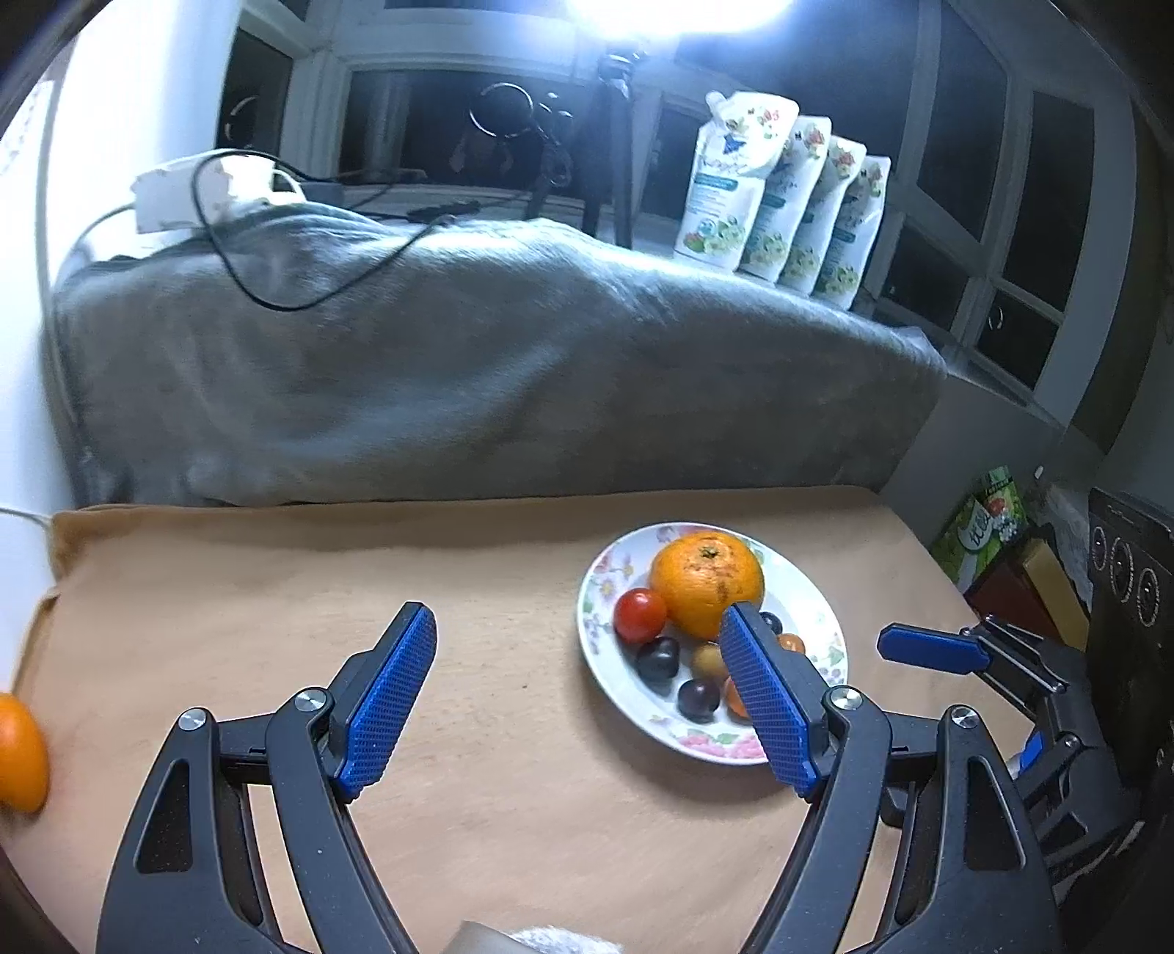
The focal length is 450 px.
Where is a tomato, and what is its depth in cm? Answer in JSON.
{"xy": [642, 610], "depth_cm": 24.3}
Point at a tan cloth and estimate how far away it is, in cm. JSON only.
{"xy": [519, 806], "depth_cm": 17.8}
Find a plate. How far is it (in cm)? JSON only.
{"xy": [727, 740], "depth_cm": 20.1}
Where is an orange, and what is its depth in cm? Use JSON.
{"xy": [706, 571], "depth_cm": 24.9}
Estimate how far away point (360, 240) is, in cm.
20.7
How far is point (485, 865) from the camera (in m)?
0.15
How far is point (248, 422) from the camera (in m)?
0.23
